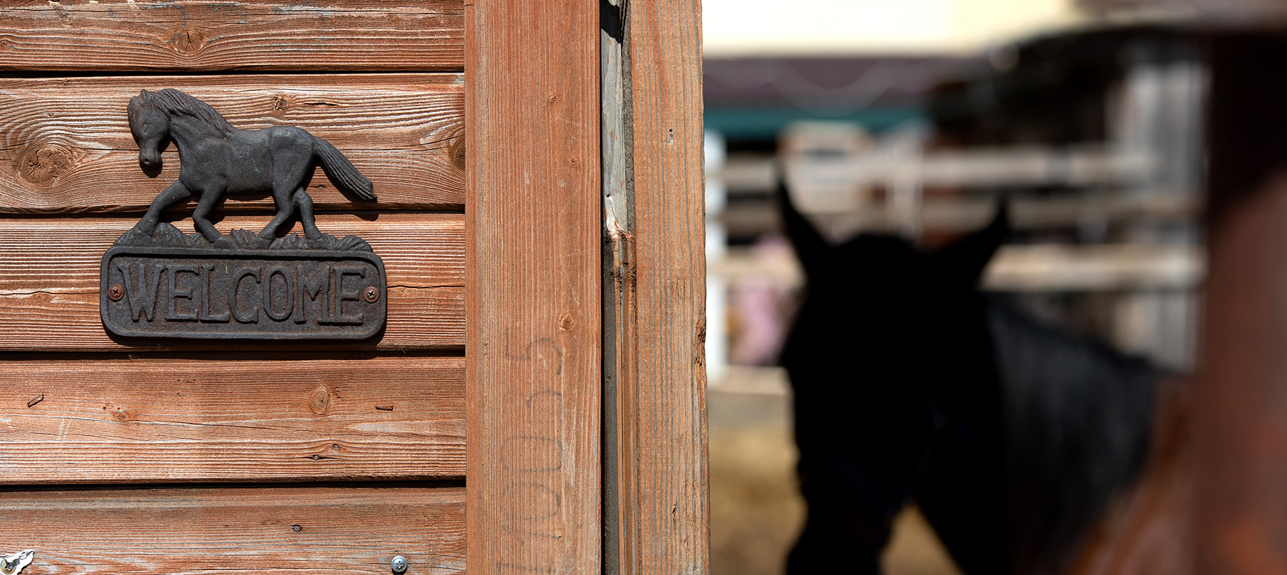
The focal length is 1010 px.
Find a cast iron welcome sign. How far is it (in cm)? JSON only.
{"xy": [238, 259], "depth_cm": 79.9}
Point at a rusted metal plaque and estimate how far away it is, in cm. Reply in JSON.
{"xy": [243, 292], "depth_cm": 80.1}
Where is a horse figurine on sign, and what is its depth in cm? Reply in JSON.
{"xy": [232, 164], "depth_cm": 80.1}
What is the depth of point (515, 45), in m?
0.807
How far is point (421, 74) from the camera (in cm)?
82.4
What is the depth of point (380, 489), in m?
0.823
